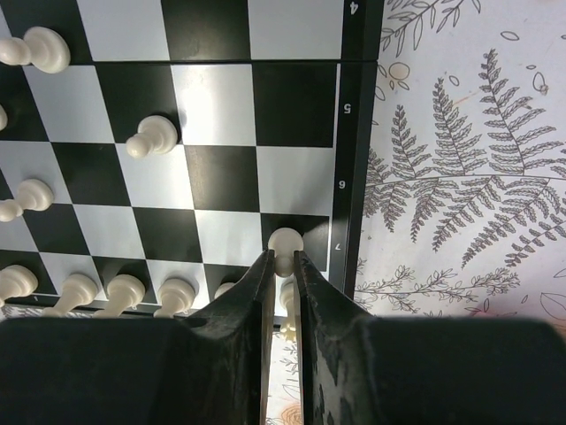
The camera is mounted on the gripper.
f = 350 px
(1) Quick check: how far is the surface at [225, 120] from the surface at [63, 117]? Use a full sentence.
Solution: The straight-line distance between the surface at [225, 120] and the surface at [63, 117] is 2.8in.
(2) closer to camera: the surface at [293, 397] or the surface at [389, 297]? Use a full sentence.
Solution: Looking at the surface at [293, 397] and the surface at [389, 297], what sits nearer the lens is the surface at [389, 297].
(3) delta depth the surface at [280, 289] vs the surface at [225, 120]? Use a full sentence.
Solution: The depth of the surface at [280, 289] exceeds that of the surface at [225, 120] by 1.7in.
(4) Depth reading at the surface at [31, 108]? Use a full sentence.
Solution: In this image, the depth of the surface at [31, 108] is roughly 5.8in.
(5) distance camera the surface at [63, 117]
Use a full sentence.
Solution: The distance from the camera to the surface at [63, 117] is 5.8in.
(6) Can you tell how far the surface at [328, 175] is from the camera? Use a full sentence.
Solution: The distance from the camera to the surface at [328, 175] is 5.8in.
